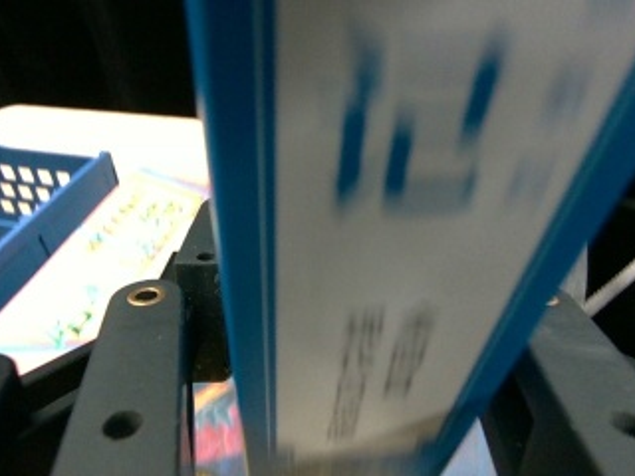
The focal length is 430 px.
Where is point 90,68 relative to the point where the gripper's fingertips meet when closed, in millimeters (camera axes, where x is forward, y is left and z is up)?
(1161, 696, 518)

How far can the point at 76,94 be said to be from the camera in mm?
1328

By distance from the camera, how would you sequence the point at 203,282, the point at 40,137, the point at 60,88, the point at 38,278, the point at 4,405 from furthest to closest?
the point at 60,88, the point at 40,137, the point at 38,278, the point at 203,282, the point at 4,405

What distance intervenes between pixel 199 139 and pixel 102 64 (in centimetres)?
96.8

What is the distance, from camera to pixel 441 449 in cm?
7.4

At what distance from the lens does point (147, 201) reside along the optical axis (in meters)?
0.277

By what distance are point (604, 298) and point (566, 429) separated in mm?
368

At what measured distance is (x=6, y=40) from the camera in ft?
4.030

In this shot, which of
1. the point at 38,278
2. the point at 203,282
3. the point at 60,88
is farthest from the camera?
the point at 60,88

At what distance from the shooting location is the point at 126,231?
0.849 ft

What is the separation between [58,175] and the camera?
0.297 metres

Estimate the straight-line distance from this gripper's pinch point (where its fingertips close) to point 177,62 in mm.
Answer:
1247

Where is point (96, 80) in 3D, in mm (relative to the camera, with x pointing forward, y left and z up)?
(1291, 691, 493)

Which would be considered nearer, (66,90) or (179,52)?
(179,52)

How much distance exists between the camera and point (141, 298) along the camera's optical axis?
0.078 m

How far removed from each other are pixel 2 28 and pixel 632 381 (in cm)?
163.9

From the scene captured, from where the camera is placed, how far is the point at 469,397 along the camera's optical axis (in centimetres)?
6.6

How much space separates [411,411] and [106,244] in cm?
23.6

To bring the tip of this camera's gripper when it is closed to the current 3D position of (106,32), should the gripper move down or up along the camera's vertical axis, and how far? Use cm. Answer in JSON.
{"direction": "up", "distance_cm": 58.1}

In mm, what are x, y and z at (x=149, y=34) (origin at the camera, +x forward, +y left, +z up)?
(1154, 464, 563)

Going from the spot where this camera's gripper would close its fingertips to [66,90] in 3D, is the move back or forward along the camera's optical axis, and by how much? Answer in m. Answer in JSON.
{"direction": "forward", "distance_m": 1.217}

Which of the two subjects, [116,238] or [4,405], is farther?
[116,238]

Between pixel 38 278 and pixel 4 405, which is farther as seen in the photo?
pixel 38 278

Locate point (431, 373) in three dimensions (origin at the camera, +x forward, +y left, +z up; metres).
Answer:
(0.069, -0.018, -0.021)

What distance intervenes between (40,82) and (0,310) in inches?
55.68

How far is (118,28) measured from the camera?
3.809ft
